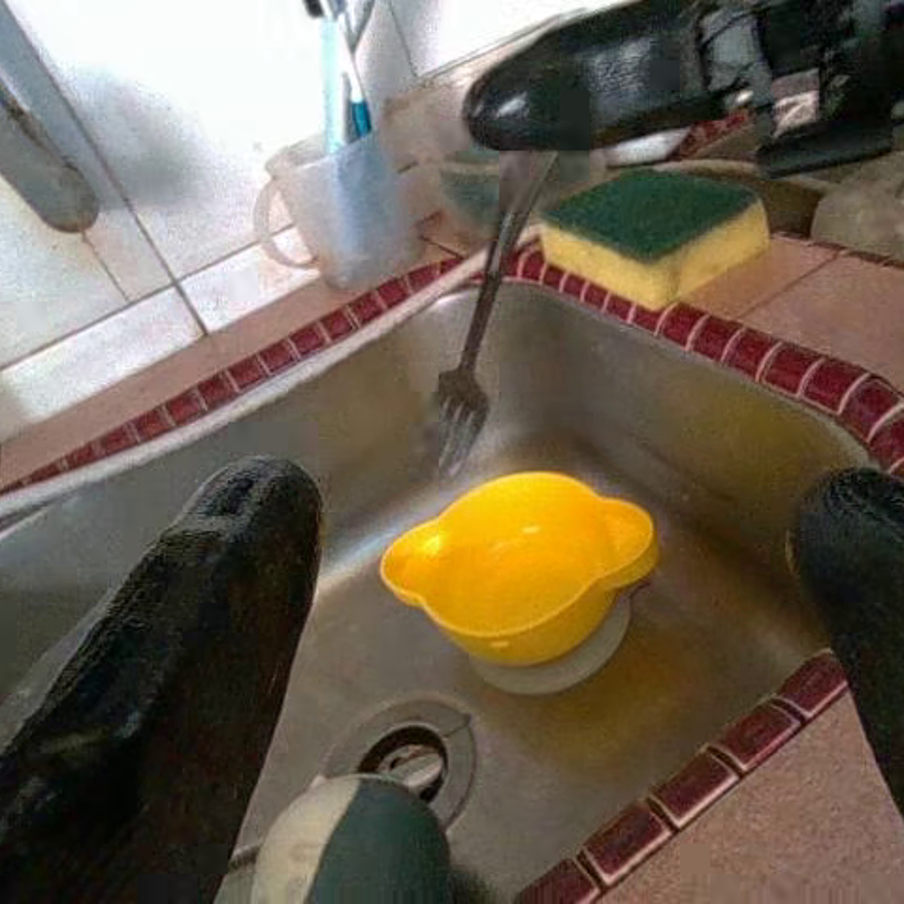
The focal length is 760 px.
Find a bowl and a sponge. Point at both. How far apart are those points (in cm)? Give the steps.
Bowl: pixel (520, 562), depth: about 41.6 cm
Sponge: pixel (650, 226), depth: about 34.3 cm
Gap in the image plane: about 17.2 cm
Depth gap = 41.6 - 34.3 = 7.3 cm
Distance = sqrt(gap in the image plane^2 + depth gap^2) = sqrt(17.2^2 + 7.3^2) = 18.7 cm
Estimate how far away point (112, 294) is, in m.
0.435
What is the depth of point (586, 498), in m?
0.391
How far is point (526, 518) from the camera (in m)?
0.418
